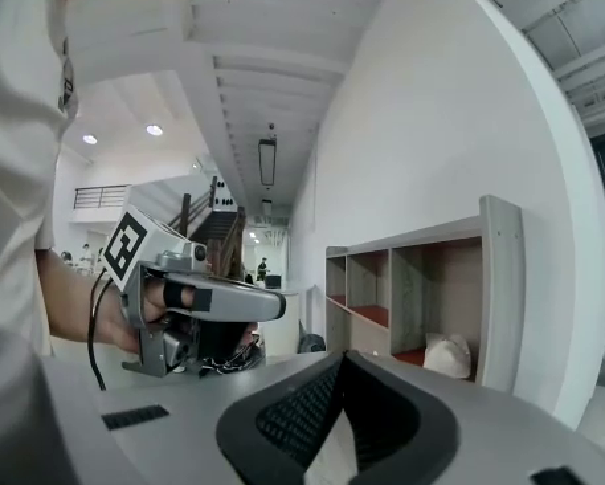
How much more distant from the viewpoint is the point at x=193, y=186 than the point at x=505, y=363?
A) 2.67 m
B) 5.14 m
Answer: B
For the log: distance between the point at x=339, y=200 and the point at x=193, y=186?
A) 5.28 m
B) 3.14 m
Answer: A
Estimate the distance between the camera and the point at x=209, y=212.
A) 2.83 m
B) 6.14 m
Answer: B
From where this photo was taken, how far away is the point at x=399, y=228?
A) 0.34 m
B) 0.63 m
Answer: B
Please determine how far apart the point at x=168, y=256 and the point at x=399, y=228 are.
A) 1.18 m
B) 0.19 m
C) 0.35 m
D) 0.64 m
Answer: D
